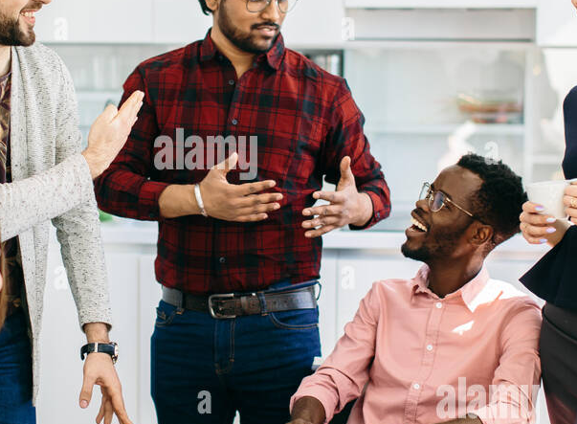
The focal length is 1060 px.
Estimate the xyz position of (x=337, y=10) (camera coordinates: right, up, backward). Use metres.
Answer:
(0.18, 0.74, -3.89)

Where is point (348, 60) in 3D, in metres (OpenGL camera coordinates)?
(0.24, 0.62, -4.34)

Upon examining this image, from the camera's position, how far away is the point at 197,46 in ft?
8.65

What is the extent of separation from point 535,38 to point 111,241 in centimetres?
171

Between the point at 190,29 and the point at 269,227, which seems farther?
the point at 190,29

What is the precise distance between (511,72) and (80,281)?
249 centimetres

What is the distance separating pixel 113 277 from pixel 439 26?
153 centimetres

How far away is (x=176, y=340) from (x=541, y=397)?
1.91 m

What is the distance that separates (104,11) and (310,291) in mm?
1811

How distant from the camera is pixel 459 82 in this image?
4.37m

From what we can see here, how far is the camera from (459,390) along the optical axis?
85.1 inches

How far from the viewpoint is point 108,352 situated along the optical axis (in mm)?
2223

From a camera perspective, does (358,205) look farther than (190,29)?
No

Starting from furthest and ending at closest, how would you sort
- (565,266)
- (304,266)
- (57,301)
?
(57,301)
(304,266)
(565,266)

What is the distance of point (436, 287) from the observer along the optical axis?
2.32 m

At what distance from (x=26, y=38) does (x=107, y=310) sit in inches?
24.5

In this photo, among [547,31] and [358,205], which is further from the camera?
[547,31]

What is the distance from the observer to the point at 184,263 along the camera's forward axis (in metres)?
2.51

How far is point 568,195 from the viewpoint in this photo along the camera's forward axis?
6.36 ft

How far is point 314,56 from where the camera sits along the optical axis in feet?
14.0

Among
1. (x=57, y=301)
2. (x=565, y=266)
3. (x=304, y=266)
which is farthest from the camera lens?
(x=57, y=301)

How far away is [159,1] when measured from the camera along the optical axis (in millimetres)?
3891

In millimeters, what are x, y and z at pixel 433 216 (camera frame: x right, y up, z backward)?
(311, -10, -2307)
